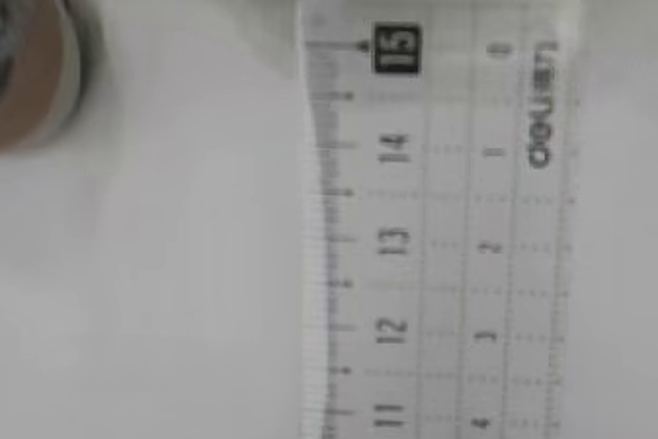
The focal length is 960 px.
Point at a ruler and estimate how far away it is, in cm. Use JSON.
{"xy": [438, 90], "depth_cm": 9.9}
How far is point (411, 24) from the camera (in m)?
0.097
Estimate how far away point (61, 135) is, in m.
0.273
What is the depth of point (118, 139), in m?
0.272
